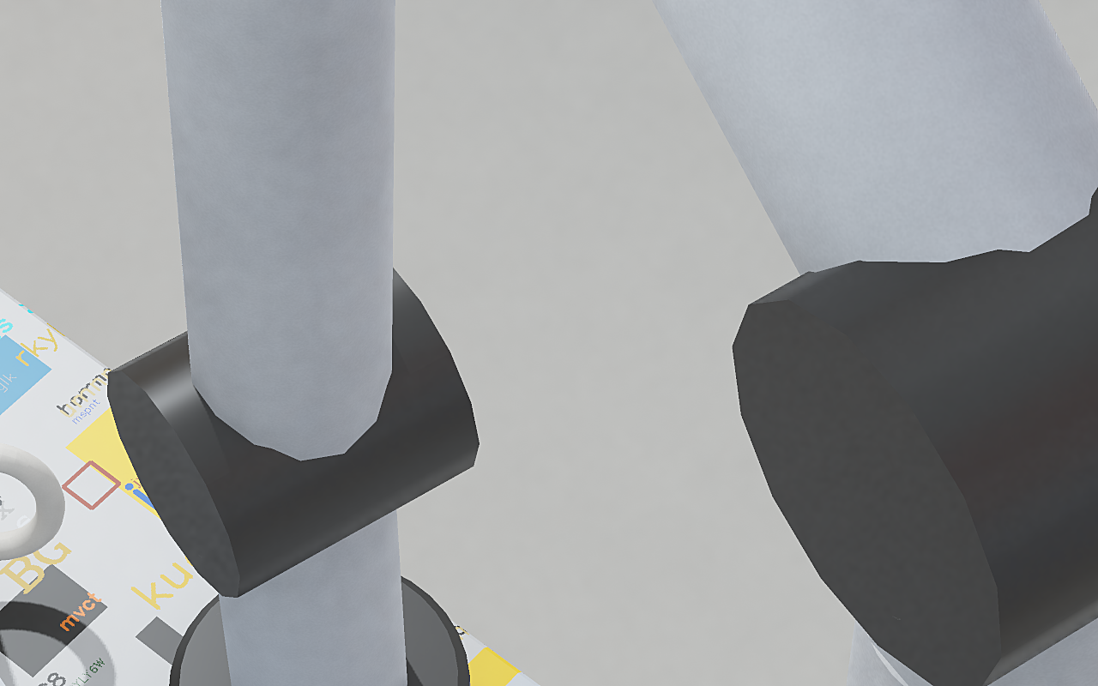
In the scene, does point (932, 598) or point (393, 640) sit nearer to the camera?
point (932, 598)

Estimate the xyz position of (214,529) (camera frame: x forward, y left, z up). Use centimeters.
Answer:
(106.4, 9.9, -5.5)

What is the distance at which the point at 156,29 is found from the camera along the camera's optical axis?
2457 mm

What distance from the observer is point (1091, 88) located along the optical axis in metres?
2.427

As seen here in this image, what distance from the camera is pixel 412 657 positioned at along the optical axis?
4.033ft

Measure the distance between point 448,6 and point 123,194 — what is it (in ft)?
0.874

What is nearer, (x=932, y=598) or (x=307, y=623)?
(x=932, y=598)

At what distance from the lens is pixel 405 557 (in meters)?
2.212

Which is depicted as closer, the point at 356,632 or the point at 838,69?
the point at 838,69

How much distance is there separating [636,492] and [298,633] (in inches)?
43.53

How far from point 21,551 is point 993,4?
70.4 cm

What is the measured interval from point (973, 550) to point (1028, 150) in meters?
0.070

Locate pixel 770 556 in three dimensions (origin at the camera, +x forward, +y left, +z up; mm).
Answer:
(2213, -136, -131)

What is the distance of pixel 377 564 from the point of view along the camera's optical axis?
1132mm

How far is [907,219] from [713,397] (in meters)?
1.666

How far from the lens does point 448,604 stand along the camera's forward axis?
2.193 meters

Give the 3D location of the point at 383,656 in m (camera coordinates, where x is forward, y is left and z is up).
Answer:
(1.177, 0.054, -0.102)

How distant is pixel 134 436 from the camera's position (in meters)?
1.096

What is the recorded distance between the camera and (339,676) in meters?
1.168

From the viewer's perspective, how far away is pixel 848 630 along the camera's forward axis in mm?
2182

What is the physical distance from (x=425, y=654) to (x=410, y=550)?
98.7 cm
